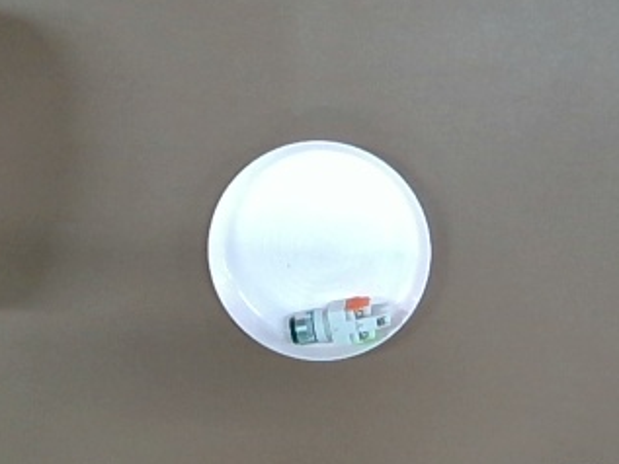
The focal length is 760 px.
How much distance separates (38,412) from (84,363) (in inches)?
2.48

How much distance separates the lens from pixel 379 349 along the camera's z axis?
652mm

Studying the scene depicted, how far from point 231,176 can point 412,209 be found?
0.156 meters

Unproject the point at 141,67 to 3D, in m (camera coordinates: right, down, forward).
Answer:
(-0.138, -0.138, 0.644)

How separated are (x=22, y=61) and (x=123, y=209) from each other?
149 millimetres

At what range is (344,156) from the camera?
62.2cm

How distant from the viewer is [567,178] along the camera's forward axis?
2.007 feet

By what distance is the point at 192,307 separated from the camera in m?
0.667

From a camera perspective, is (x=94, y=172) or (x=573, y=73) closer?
(x=573, y=73)

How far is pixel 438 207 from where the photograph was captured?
629 millimetres

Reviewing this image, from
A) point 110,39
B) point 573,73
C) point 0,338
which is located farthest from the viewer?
point 0,338

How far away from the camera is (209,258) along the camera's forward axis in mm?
641

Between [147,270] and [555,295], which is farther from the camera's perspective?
[147,270]

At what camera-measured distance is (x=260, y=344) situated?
66.4 centimetres

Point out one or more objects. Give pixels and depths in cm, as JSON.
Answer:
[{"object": "pink plate", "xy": [288, 227], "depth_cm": 64.2}]

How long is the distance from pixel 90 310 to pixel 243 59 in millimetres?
254

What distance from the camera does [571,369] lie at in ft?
2.078

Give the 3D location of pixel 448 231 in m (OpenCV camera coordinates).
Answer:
(0.118, -0.001, 0.631)
